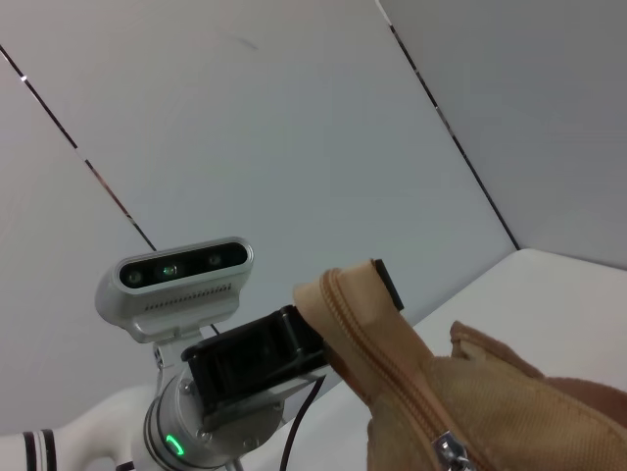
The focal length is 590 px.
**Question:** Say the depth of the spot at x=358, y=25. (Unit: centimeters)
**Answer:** 76.1

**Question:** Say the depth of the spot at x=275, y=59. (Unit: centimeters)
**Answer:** 74.0

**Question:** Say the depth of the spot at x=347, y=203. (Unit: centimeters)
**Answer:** 78.8

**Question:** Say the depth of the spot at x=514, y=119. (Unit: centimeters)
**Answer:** 67.5

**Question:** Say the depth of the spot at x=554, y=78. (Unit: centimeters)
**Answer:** 58.3

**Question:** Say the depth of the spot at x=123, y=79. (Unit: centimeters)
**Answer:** 70.0

